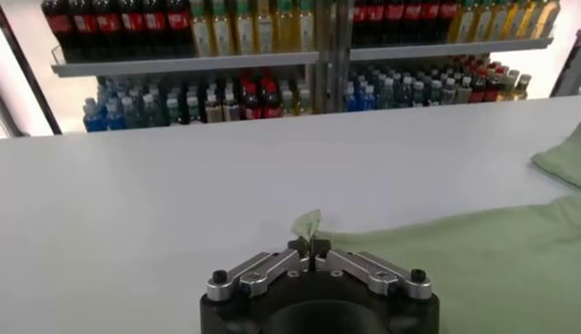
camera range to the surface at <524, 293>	20 cm
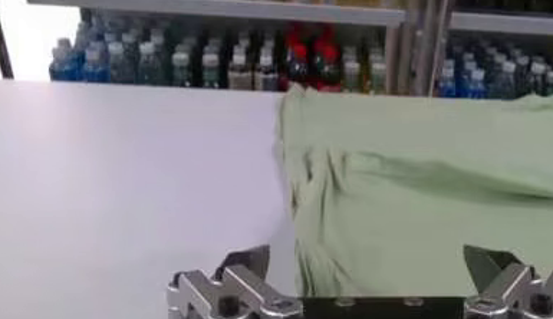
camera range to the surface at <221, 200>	33 cm
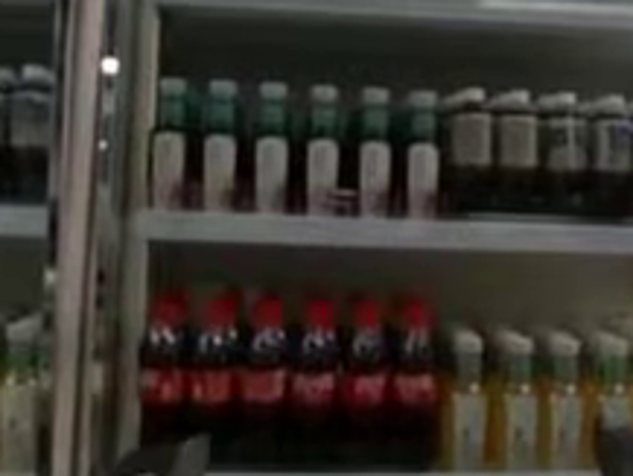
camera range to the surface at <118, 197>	133 cm
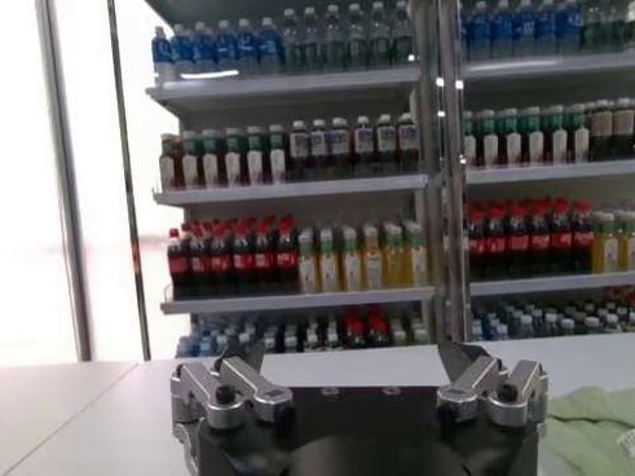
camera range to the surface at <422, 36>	133 cm
